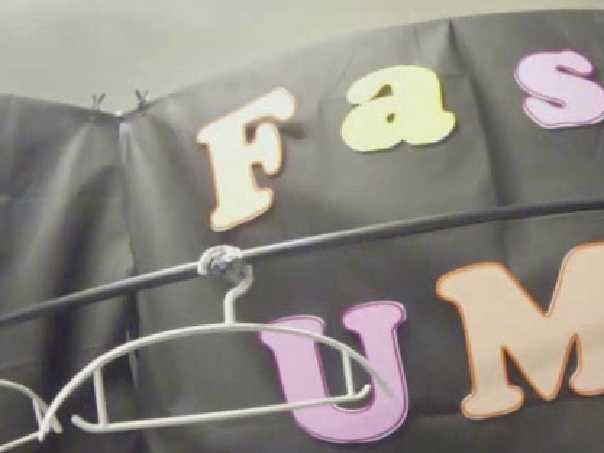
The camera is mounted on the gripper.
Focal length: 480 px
Nearer to camera: point <154, 267>, or point <10, 306>? point <10, 306>
Nearer to camera: point <204, 317>, or point <273, 447>? point <273, 447>
In this picture, how far from the camera is point <581, 47>? 91.2 cm
How much is the distance from point <273, 447> to point <154, 267>? 53.3 cm
Can you tell how far point <242, 149> is from the camera? 107.5 cm
I want to know how far point <455, 36> is from the camera. 101.4 cm
